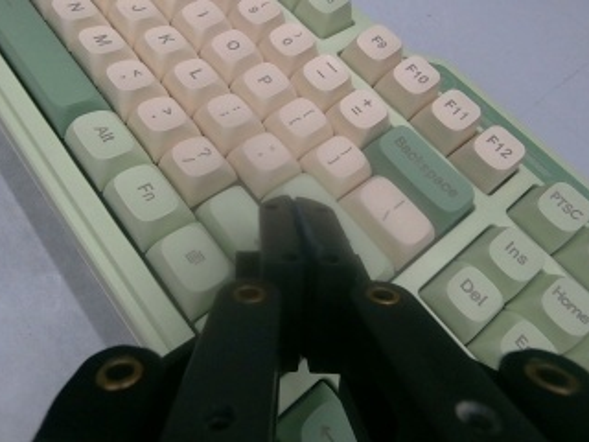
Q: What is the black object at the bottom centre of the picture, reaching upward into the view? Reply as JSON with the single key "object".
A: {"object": "robot gripper"}
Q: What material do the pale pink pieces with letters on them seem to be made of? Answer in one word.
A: Plastic
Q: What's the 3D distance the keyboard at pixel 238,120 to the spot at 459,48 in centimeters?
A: 16.7
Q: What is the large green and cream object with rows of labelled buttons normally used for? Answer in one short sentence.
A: It is used for typing text and commands into a computer.
